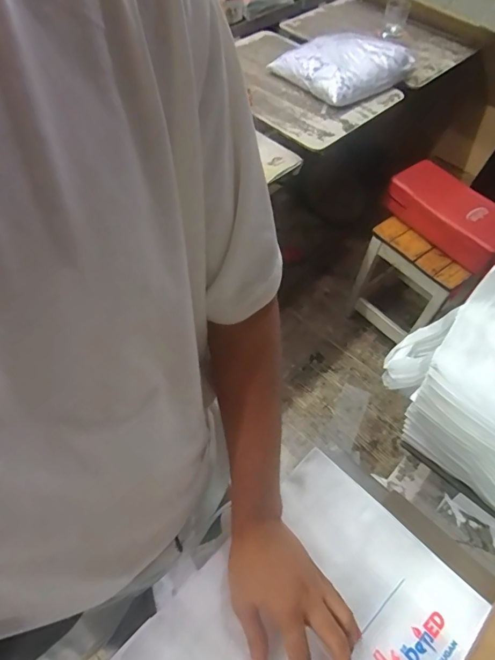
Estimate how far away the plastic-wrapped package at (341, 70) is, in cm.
116.6
